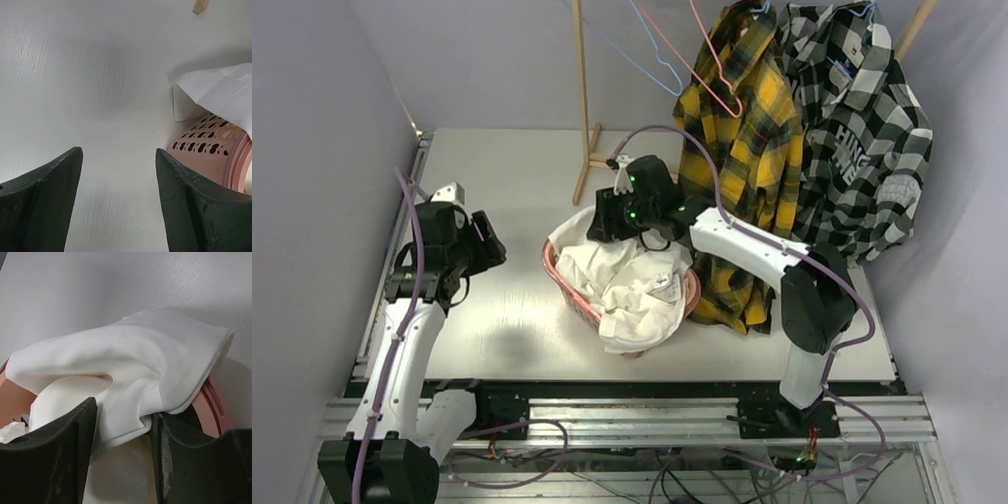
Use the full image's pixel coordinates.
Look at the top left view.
Pick the nearer of the surface at x=36, y=34 and the surface at x=181, y=45. Return JSON. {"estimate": "surface at x=36, y=34"}
The container @ x=211, y=152 is how far from the camera in mm? Return JSON. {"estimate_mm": 218}
What's the distance to the surface at x=189, y=196 from the camera position in mm? Return JSON. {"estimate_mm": 70}
Can you tell how far the surface at x=218, y=151 is from the camera in mm? Return JSON. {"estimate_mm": 209}
Tell me how far into the scene the surface at x=206, y=141 sits, measured from the camera. Report lengths in mm. Return JSON. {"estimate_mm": 241}
Distance from camera: which is greater, the surface at x=135, y=110 or the surface at x=228, y=213? Return JSON. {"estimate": "surface at x=135, y=110"}
I want to know how far the container @ x=211, y=152 is from the surface at x=206, y=141. Report lengths in mm. Return JSON. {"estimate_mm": 25}
How far would I have to move to get from the surface at x=36, y=34 to the surface at x=135, y=110 in a straight line in mm? Return JSON. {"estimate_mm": 177}
